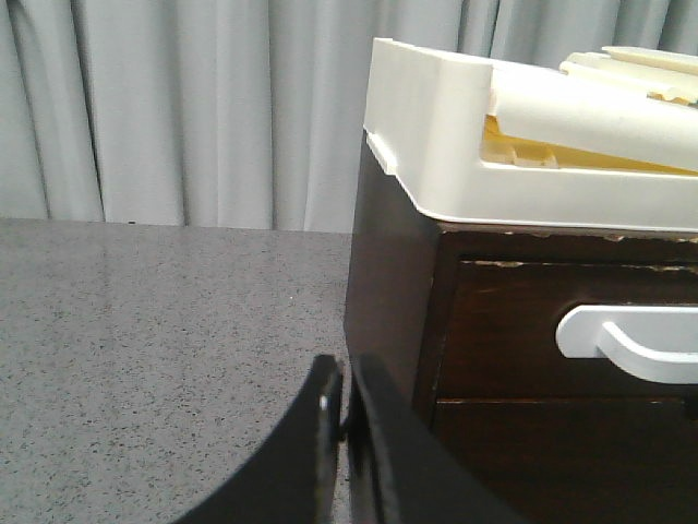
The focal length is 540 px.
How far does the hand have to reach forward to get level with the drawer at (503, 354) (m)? 0.136
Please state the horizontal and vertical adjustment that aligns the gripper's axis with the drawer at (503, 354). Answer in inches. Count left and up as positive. -3.1, -3.0
